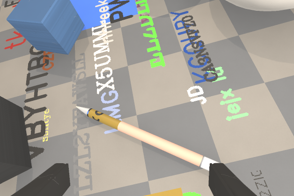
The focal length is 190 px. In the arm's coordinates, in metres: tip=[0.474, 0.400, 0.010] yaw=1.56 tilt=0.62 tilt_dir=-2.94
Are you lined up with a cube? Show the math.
Cube: pixel (47, 20)
Where the gripper would land if it went straight down: (144, 177)
Offset right in the image ≈ -0.082 m
Offset up in the image ≈ 0.131 m
Image right, in the arm's axes = (cos(yaw), sin(yaw)) = (cos(1.56), sin(1.56)) = (0.011, 1.000)
Image up, in the arm's axes = (-sin(yaw), cos(yaw)) = (-1.000, 0.011)
Move = offset right × image right + offset up × image up = -0.082 × (0.011, 1.000) + 0.131 × (-1.000, 0.011) = (-0.132, -0.081) m
Goal = tip + move = (0.474, 0.400) + (-0.132, -0.081) = (0.342, 0.319) m
Length of the move = √((-0.132)² + (-0.081)²) = 0.155 m
Lined up (within 0.02 m)? 0.155 ≥ 0.02, so no
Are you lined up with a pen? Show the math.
Pen: pixel (149, 138)
Where the gripper would land if it went straight down: (144, 177)
Offset right in the image ≈ 0.006 m
Offset up in the image ≈ 0.026 m
Image right, in the arm's axes = (cos(yaw), sin(yaw)) = (cos(1.56), sin(1.56)) = (0.011, 1.000)
Image up, in the arm's axes = (-sin(yaw), cos(yaw)) = (-1.000, 0.011)
Move = offset right × image right + offset up × image up = 0.006 × (0.011, 1.000) + 0.026 × (-1.000, 0.011) = (-0.026, 0.006) m
Goal = tip + move = (0.474, 0.400) + (-0.026, 0.006) = (0.448, 0.406) m
Length of the move = √((-0.026)² + 0.006²) = 0.027 m
Lined up (within 0.02 m)? 0.027 ≥ 0.02, so no
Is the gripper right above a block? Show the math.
Block: pixel (2, 139)
Where the gripper would land if it went straight down: (144, 177)
Offset right in the image ≈ -0.103 m
Offset up in the image ≈ 0.026 m
Image right, in the arm's axes = (cos(yaw), sin(yaw)) = (cos(1.56), sin(1.56)) = (0.011, 1.000)
Image up, in the arm's axes = (-sin(yaw), cos(yaw)) = (-1.000, 0.011)
Move = offset right × image right + offset up × image up = -0.103 × (0.011, 1.000) + 0.026 × (-1.000, 0.011) = (-0.027, -0.103) m
Goal = tip + move = (0.474, 0.400) + (-0.027, -0.103) = (0.447, 0.297) m
Length of the move = √((-0.027)² + (-0.103)²) = 0.106 m
Lined up (within 0.02 m)? 0.106 ≥ 0.02, so no
